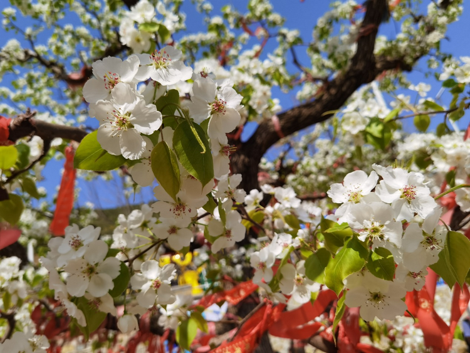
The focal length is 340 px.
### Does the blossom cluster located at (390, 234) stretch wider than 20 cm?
no

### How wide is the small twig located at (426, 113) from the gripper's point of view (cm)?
0.4 cm

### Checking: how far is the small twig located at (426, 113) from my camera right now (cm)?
48.9 cm

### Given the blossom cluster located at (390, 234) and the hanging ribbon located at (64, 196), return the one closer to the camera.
the blossom cluster

